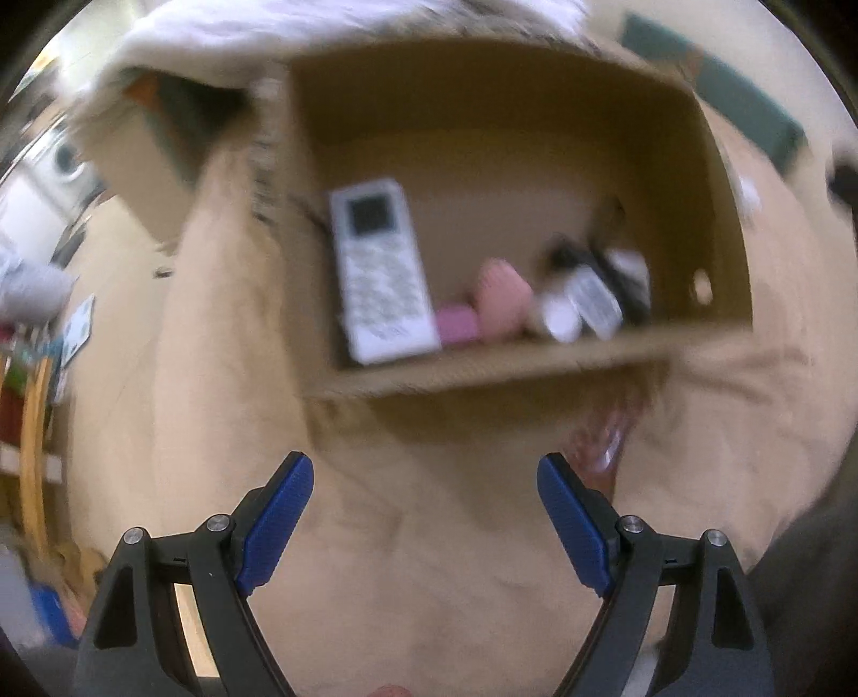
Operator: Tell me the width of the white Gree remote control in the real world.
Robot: 4.9 centimetres
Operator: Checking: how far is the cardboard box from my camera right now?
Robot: 22.2 centimetres
